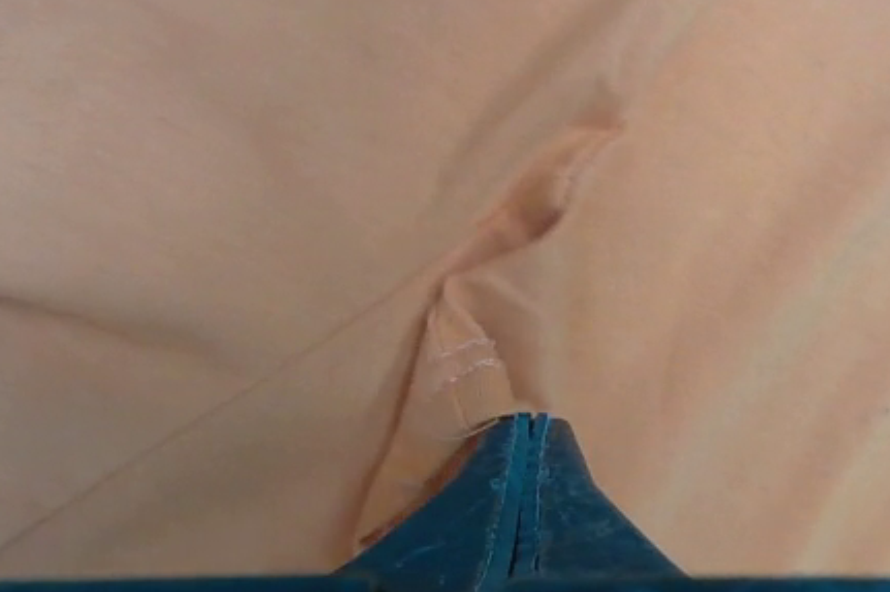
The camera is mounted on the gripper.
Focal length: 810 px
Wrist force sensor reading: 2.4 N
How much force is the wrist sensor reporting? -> 2.4 N
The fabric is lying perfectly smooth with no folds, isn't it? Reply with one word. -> Wrinkled
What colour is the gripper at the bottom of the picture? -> Dark blue
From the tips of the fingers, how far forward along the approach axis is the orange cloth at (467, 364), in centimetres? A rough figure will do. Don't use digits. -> two centimetres
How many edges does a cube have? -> Twelve edges
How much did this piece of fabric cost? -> I can't tell the fabric's price from a photo.
